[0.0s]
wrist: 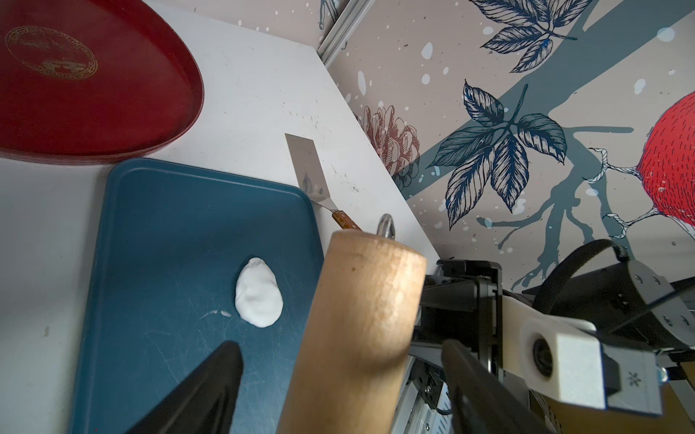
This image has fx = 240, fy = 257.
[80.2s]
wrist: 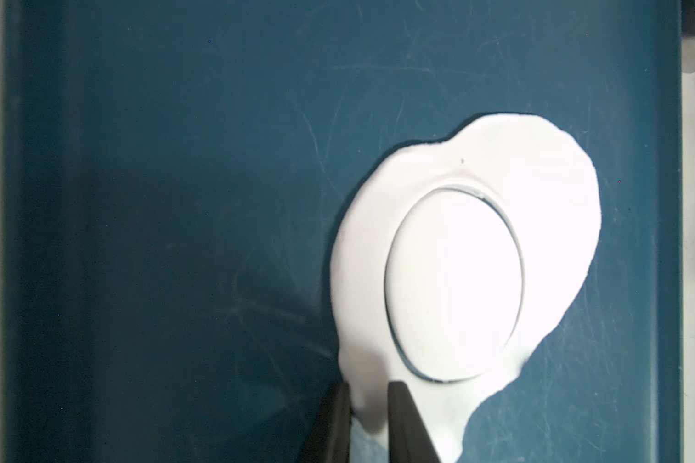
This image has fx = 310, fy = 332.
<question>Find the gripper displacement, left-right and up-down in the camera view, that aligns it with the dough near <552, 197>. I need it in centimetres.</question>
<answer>7.8 right, 3.5 up</answer>
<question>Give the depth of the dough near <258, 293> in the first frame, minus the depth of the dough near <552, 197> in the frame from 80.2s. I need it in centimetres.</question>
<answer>17.1</answer>
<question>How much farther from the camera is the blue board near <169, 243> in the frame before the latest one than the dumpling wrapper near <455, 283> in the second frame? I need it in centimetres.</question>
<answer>16.6</answer>
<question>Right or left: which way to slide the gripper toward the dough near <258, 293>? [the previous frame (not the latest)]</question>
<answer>left</answer>
